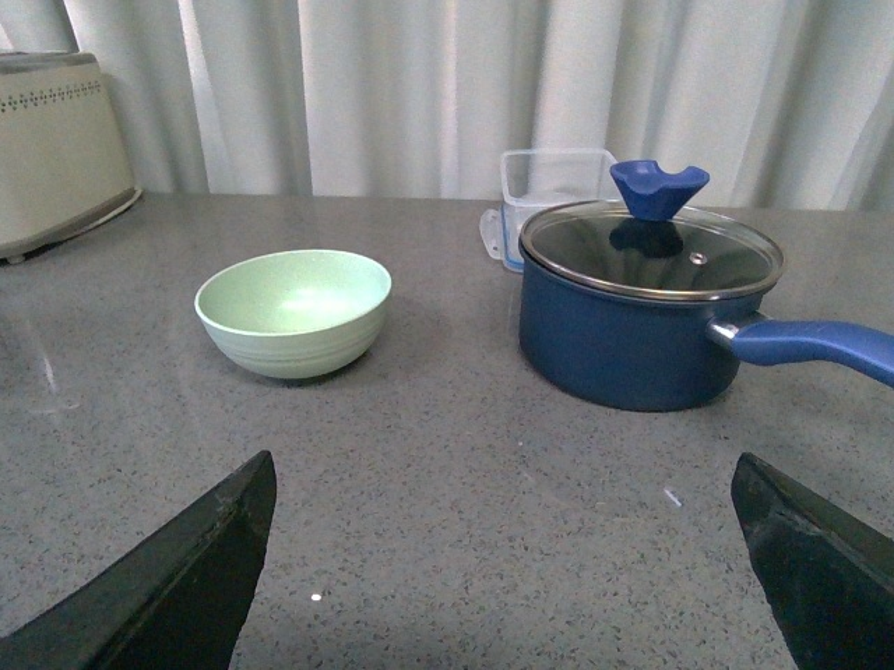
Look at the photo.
### Along the approach axis only, how far from the fingertips to the green bowl at pixel x=289, y=314?
32.1 centimeters.

### State whether the green bowl at pixel x=289, y=314 appears left or right of the gripper.
Left.

